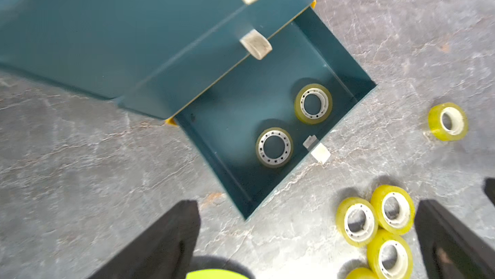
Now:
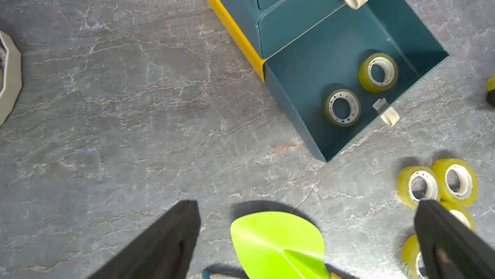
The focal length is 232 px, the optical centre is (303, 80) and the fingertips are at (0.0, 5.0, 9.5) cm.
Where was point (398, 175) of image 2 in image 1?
[337, 208]
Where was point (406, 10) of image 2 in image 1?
[332, 39]
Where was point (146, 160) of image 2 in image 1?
[56, 231]
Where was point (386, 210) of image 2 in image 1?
[324, 247]
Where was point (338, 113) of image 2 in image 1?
[270, 153]
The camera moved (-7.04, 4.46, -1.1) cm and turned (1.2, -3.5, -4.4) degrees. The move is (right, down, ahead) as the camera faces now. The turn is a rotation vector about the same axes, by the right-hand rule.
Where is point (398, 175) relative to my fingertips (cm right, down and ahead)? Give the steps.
Same point in image 1: (337, 208)
Lens distortion: small
With the camera's turn undone = (337, 208) rotated by (-1.2, 3.5, 4.4) degrees = (342, 219)
Shift in x = 342 − 398 = -56 px
Pixels from centre = 342 − 303 = 39 px
Depth = (focal length × move right − pixels from centre × move ahead) ÷ shift = (232 × (-7.04) − 39 × (-1.1)) ÷ (-56) = (-1633.28 − (-42.9)) ÷ (-56) = -1590.38 ÷ (-56) = 28.4 cm
Right of the camera ≈ 11.7 cm
Down from the camera ≈ 10.8 cm
From the fingertips = (right, down, depth) − fingertips = (11.7, 10.8, 28.4) − (0.0, 5.0, 9.5) = (11.7, 5.8, 18.9) cm
Would closing now pinch that exact spot? no
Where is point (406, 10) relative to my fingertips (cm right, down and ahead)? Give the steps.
Same point in image 1: (332, 39)
Lens distortion: small
With the camera's turn undone = (332, 39) rotated by (-1.2, 3.5, 4.4) degrees = (349, 47)
Shift in x = 349 − 406 = -57 px
Pixels from centre = 349 − 303 = 46 px
Depth = (focal length × move right − pixels from centre × move ahead) ÷ shift = (232 × (-7.04) − 46 × (-1.1)) ÷ (-57) = (-1633.28 − (-50.6)) ÷ (-57) = -1582.68 ÷ (-57) = 27.8 cm
Right of the camera ≈ 12.4 cm
Down from the camera ≈ -7.9 cm
From the fingertips = (right, down, depth) − fingertips = (12.4, -7.9, 27.8) − (0.0, 5.0, 9.5) = (12.4, -12.9, 18.3) cm
Would closing now pinch that exact spot? no
